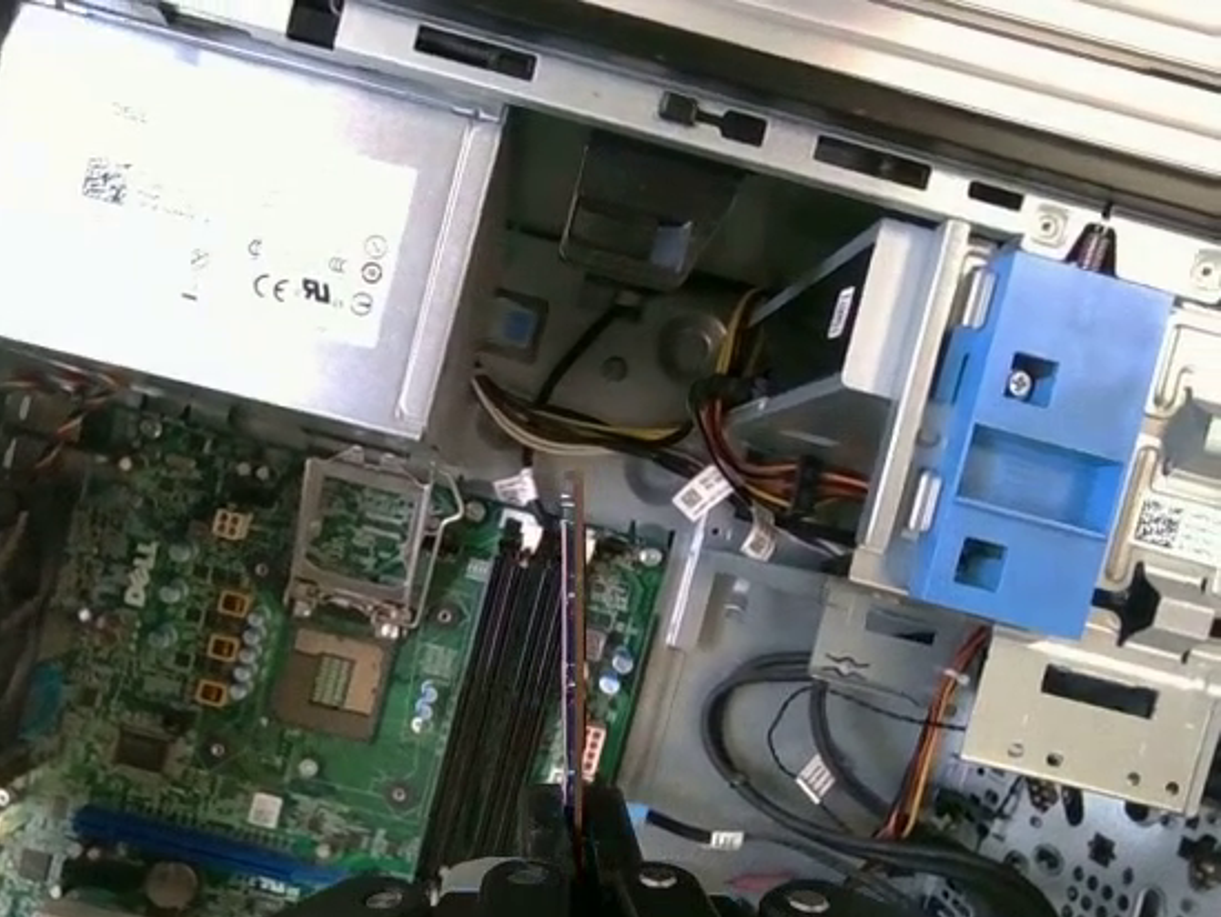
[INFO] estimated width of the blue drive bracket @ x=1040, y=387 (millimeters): 42
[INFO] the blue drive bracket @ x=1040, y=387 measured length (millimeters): 81
